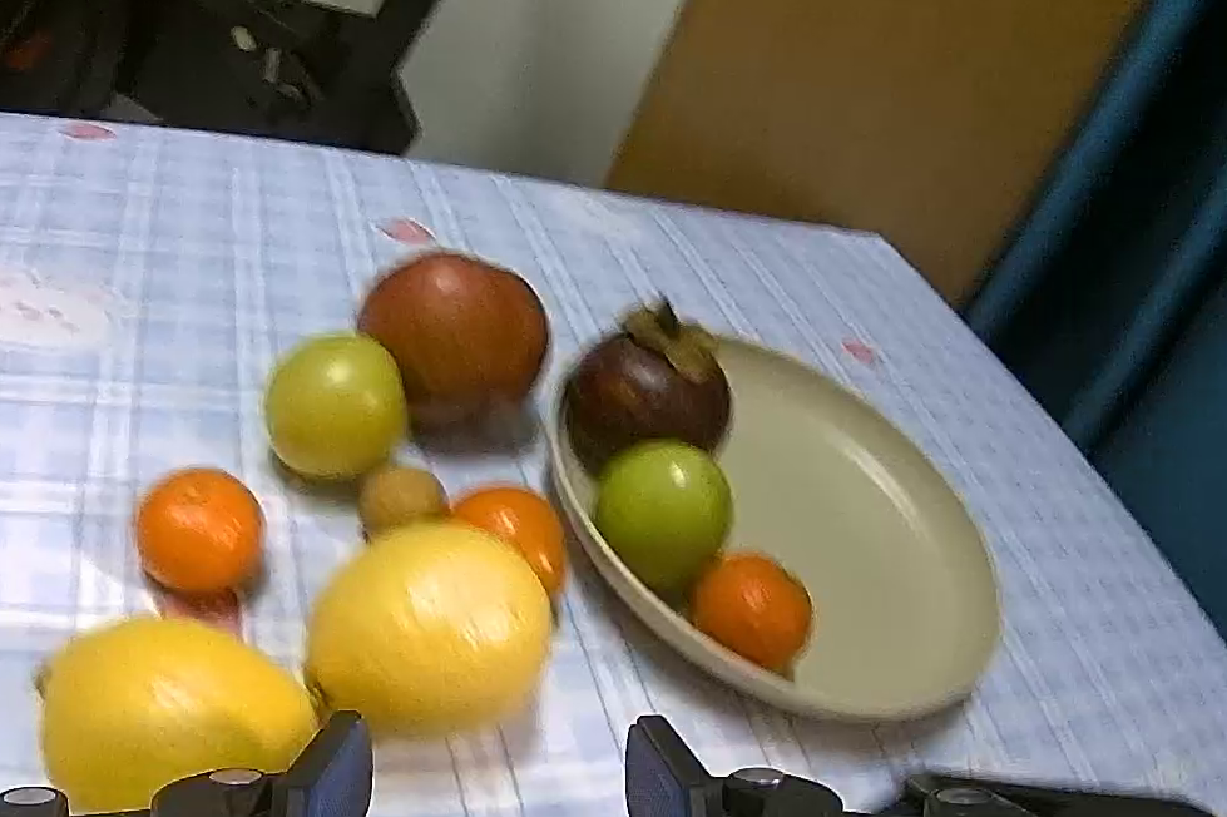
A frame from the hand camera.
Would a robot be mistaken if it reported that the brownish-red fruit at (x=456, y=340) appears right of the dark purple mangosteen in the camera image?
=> yes
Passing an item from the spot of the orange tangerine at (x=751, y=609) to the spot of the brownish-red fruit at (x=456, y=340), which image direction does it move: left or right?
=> left
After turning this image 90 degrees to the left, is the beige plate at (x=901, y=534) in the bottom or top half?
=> top
